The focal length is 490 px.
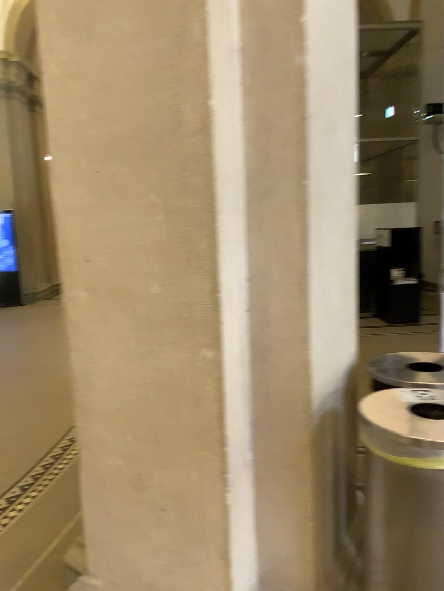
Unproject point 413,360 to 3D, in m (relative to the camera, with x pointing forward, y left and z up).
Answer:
(1.76, -0.68, -0.24)

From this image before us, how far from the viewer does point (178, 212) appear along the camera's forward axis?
4.11 feet

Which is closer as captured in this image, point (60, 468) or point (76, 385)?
point (76, 385)

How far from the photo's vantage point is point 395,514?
138 cm

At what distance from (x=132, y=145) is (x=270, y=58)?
424 millimetres

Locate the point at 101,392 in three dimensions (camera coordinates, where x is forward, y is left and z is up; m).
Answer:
(1.46, 0.36, -0.29)

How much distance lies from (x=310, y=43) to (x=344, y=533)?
1562mm

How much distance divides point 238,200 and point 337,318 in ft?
1.68

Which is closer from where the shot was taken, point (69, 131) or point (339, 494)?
point (69, 131)

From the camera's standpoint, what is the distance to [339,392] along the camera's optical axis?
1.62 metres

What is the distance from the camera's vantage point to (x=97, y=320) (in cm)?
143

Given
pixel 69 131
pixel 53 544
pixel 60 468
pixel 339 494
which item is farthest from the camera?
pixel 60 468

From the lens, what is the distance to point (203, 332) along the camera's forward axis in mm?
1272

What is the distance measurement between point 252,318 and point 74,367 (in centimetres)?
56

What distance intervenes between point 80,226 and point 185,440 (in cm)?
67

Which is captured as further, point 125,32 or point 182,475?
point 182,475

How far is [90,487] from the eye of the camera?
1556 millimetres

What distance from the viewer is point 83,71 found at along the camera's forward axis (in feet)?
4.33

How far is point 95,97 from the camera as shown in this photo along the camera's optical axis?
1314 millimetres

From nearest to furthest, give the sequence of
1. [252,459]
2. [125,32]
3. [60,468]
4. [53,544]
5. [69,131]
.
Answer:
1. [125,32]
2. [69,131]
3. [252,459]
4. [53,544]
5. [60,468]

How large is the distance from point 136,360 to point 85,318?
0.21m

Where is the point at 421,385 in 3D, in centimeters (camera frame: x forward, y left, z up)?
(160, -64, -30)

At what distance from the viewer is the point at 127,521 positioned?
150 centimetres
